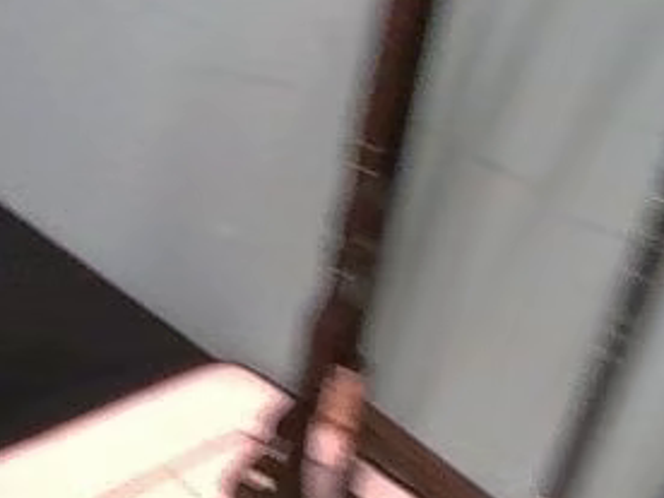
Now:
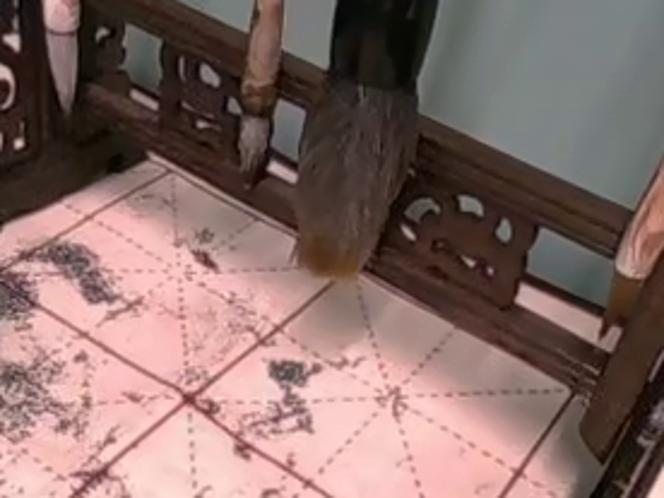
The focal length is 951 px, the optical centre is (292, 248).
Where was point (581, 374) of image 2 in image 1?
out of view
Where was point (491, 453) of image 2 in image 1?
out of view
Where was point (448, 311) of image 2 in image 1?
out of view
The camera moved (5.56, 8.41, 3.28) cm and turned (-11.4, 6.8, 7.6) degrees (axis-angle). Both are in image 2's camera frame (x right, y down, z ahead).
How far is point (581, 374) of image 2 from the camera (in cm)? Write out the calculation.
Same point in image 1: out of view, so can't triangulate
Depth ≈ 27.0 cm
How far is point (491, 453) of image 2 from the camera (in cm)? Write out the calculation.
Same point in image 1: out of view, so can't triangulate
Depth ≈ 31.4 cm
